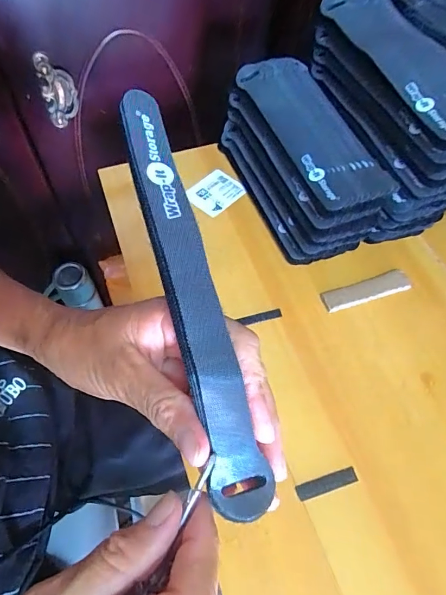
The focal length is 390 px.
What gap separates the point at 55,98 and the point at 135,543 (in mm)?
521

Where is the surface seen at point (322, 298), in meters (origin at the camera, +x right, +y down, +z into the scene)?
(0.093, 0.002, 0.381)

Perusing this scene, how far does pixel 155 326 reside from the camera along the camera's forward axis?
0.621 feet

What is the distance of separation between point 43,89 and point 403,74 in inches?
15.75

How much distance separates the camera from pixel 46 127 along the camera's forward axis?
1.683ft

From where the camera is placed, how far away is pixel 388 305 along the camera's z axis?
0.386 metres

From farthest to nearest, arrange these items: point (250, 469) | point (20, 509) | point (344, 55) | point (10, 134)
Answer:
point (10, 134), point (344, 55), point (20, 509), point (250, 469)

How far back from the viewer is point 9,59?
441 millimetres

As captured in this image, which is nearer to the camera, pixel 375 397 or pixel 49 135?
pixel 375 397

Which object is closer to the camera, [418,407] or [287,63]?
[418,407]

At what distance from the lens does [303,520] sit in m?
0.277

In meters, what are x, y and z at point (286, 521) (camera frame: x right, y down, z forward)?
(0.044, 0.160, 0.275)

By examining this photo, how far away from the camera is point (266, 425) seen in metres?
0.168

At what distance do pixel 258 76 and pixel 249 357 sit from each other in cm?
35.8

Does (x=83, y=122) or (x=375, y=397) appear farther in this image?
(x=83, y=122)

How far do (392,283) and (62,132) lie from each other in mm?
453

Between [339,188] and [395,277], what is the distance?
115 mm

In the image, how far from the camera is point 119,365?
0.602 ft

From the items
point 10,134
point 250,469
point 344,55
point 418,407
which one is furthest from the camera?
point 10,134

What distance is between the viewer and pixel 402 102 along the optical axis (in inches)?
14.03

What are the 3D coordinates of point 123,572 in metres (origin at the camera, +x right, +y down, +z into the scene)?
(-0.036, 0.100, 0.135)

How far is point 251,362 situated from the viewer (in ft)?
0.576

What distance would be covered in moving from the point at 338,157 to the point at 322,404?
0.718 feet
